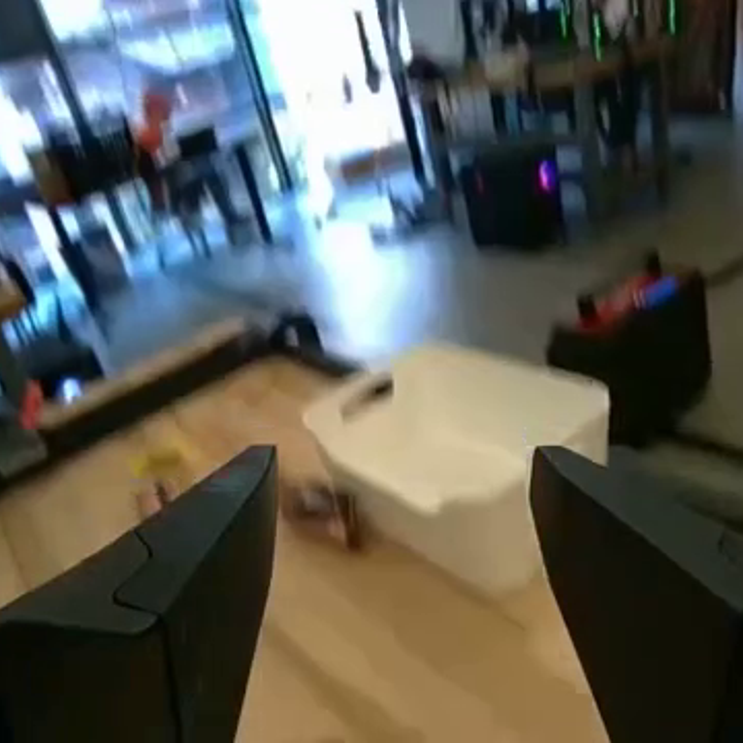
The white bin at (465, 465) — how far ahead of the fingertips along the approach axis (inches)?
14.8 inches.

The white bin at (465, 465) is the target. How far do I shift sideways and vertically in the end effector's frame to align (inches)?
Right by 2.8 inches and down by 7.8 inches.

